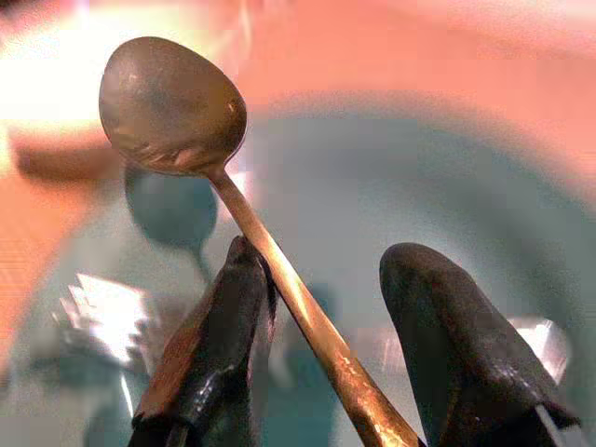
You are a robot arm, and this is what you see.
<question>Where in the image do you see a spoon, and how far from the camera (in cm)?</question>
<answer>(176, 107), 12.9cm</answer>
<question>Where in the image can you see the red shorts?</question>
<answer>not visible</answer>
